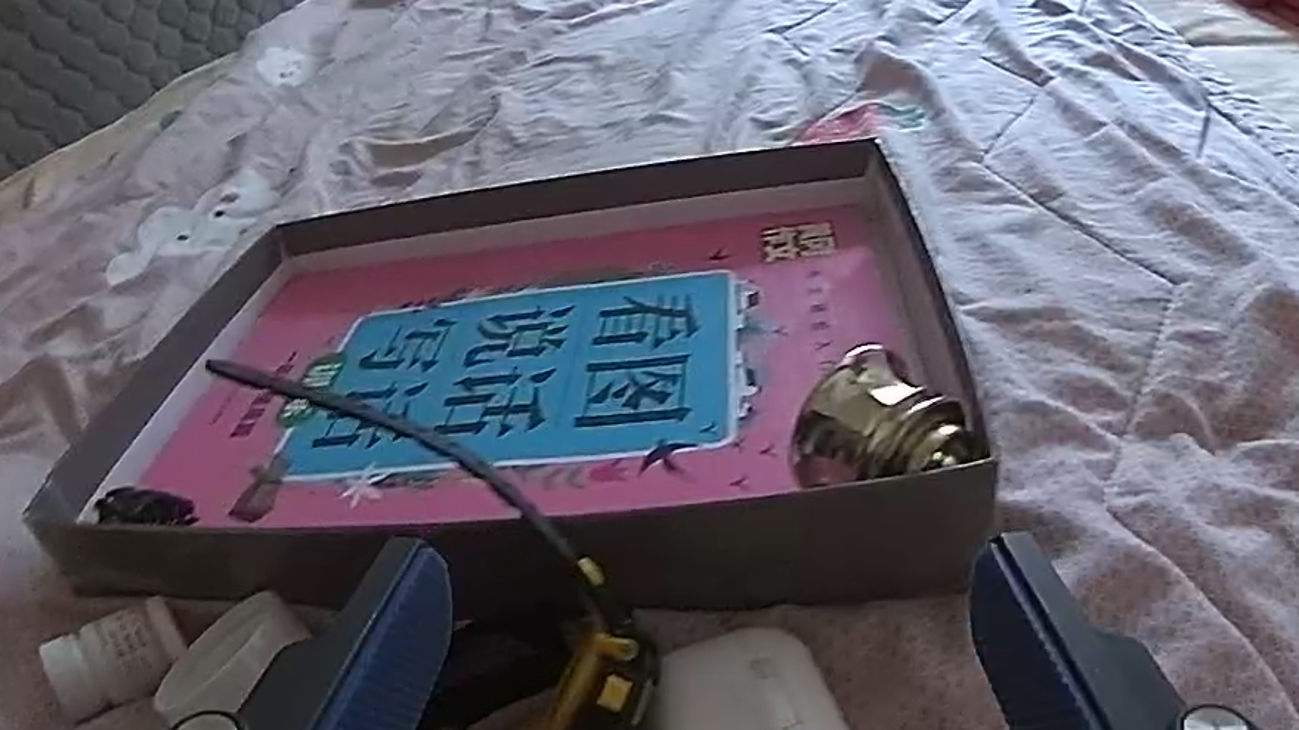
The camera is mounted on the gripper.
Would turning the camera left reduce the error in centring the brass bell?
No
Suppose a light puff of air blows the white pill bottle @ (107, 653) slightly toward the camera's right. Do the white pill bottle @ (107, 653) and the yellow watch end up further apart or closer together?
Closer together
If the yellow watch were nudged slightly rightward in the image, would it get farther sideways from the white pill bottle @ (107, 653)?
Yes
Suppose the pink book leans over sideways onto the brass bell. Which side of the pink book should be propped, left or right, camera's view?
Right
